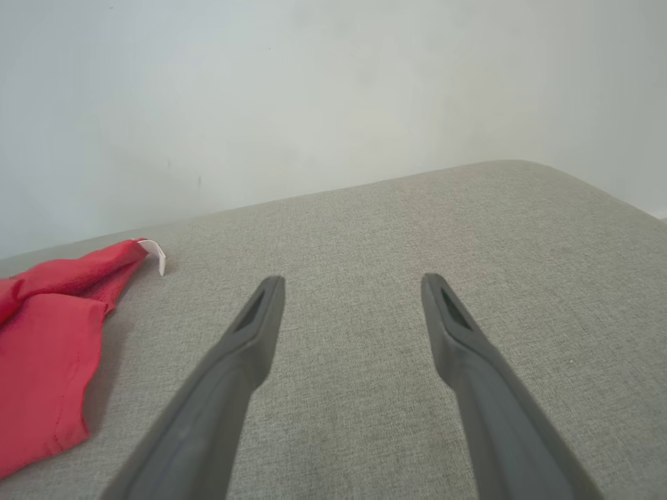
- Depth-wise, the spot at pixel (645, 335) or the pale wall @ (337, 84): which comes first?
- The spot at pixel (645, 335)
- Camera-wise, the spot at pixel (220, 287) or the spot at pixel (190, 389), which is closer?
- The spot at pixel (190, 389)
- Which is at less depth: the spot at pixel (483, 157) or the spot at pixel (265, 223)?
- The spot at pixel (265, 223)
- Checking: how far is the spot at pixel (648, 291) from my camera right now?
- 7.8 in
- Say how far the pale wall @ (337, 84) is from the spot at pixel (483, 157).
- 11.3 in
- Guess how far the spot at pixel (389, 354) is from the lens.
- 7.6 in
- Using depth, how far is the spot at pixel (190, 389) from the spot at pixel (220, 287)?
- 8.4 in
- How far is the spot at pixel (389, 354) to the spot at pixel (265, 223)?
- 9.0 in
